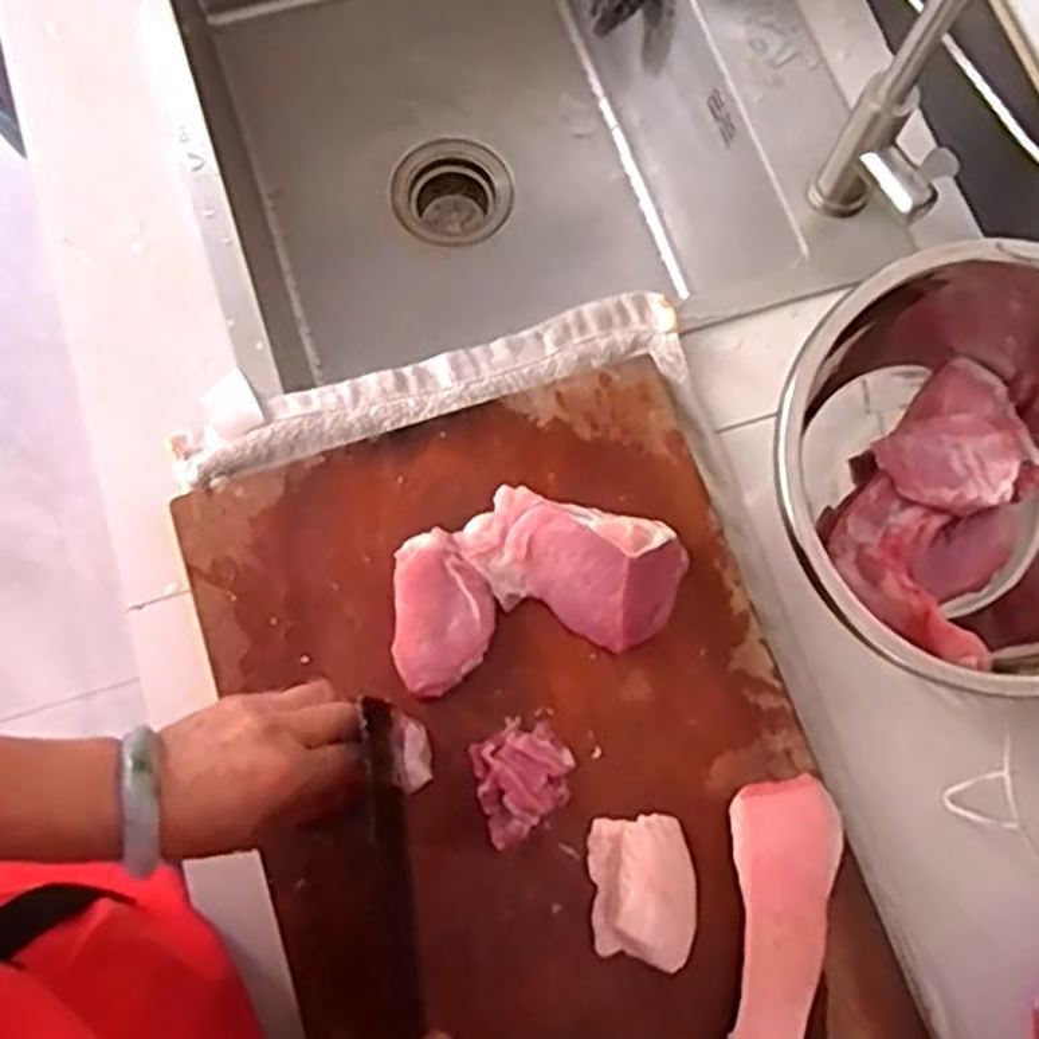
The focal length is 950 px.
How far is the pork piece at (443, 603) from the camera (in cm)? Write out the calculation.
Edges: (438, 528), (432, 698)
True span ≈ 9.4 cm
Span in the image = √((438 - 432)² + (698 - 528)²) = 170 px
Distance = focal length × true span / span in the image = 950 × 9.4 / 170 = 52.5 cm
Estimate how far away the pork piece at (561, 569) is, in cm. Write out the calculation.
Edges: (454, 534), (669, 619)
True span ≈ 12.8 cm
Span in the image = √((669 - 454)² + (619 - 534)²) = 231 px
Distance = focal length × true span / span in the image = 950 × 12.8 / 231 = 52.6 cm
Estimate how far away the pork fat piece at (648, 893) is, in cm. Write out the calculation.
Edges: (656, 813), (669, 974)
True span ≈ 8.4 cm
Span in the image = √((669 - 656)² + (974 - 813)²) = 162 px
Distance = focal length × true span / span in the image = 950 × 8.4 / 162 = 49.3 cm
